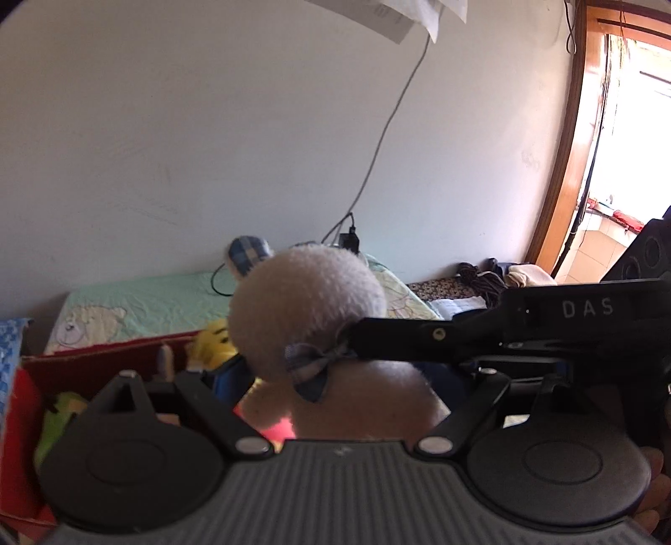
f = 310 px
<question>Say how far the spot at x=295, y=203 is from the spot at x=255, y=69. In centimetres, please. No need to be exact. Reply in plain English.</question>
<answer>Around 31 centimetres, point to point.</answer>
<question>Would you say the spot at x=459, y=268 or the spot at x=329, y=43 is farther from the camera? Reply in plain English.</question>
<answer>Looks like the spot at x=459, y=268.</answer>
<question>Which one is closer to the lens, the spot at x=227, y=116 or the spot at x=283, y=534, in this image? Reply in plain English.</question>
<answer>Going with the spot at x=283, y=534.</answer>
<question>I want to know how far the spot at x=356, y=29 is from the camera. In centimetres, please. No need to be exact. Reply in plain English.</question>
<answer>I'd estimate 52 centimetres.</answer>
